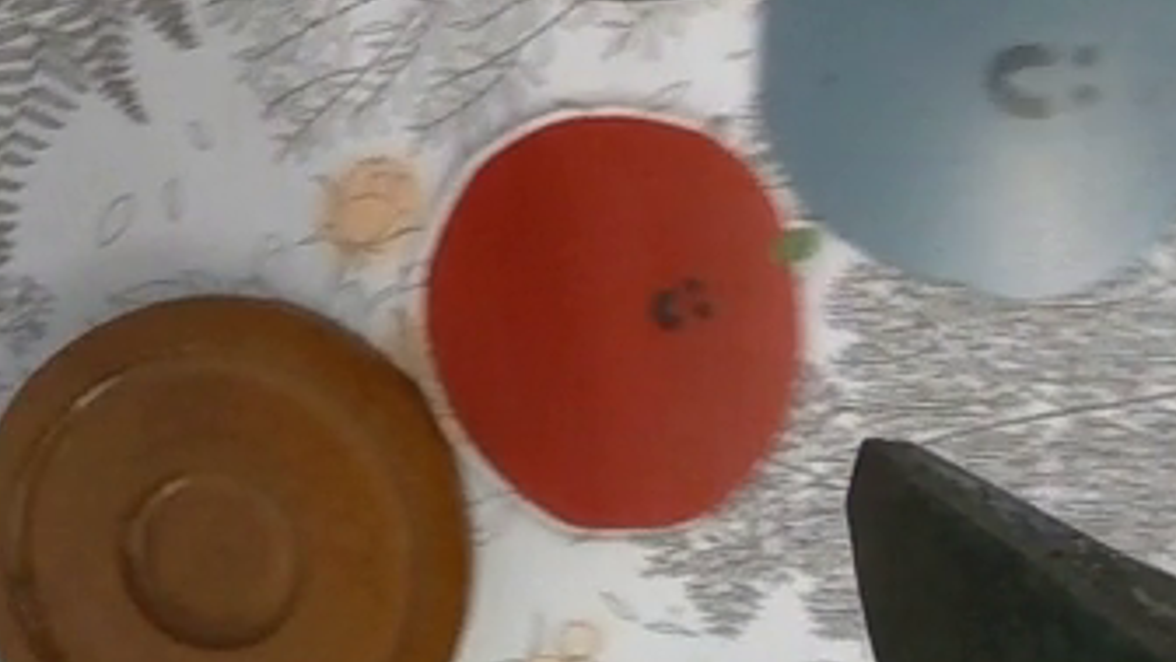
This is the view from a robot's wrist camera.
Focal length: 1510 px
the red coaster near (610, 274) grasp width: 7.5 cm.
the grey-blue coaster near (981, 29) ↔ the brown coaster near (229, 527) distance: 18.3 cm.
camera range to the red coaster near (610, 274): 30.7 cm.
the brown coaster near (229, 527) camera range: 31.9 cm.
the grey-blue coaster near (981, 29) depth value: 29.2 cm.
